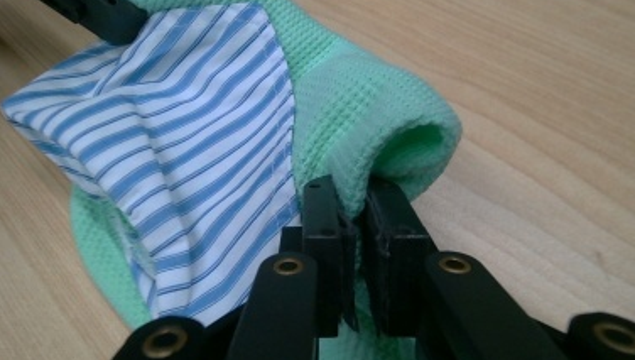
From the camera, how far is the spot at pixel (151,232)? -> 101 millimetres
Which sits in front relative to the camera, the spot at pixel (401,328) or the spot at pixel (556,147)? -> the spot at pixel (401,328)
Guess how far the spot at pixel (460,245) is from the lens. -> 132 millimetres
